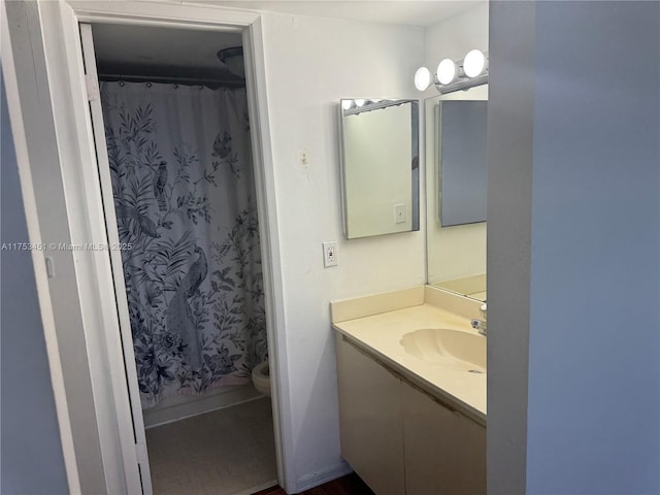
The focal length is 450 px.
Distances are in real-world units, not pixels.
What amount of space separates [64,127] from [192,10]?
2.05ft

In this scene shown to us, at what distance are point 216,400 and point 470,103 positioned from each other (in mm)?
2410

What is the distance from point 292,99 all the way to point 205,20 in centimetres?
43

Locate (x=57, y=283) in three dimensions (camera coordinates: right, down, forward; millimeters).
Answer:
(-979, 128, 1628)

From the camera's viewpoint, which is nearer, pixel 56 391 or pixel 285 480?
pixel 56 391

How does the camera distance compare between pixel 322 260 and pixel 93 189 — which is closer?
pixel 93 189

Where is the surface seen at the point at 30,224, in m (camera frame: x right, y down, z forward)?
(-0.29, -0.02, 0.44)

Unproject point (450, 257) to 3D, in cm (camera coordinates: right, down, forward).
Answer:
(59, 5, 222)

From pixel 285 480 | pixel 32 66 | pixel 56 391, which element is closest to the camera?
pixel 56 391

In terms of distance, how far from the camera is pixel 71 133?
160 centimetres

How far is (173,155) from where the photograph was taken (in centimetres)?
267

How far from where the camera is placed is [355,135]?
2.04 meters

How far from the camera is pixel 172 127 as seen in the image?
265 centimetres

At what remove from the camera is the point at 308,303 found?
2.06 metres

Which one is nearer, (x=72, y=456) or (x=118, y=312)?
(x=72, y=456)

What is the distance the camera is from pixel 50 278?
5.34ft

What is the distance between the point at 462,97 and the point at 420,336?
1.08 m

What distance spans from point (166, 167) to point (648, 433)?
249cm

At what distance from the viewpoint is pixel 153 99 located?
2594 mm

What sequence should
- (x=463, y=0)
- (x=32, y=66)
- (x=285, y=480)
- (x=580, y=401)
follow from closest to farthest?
(x=580, y=401), (x=32, y=66), (x=463, y=0), (x=285, y=480)

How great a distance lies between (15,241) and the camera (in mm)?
404

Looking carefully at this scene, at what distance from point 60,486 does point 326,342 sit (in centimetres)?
169

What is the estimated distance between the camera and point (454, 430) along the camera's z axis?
142 cm
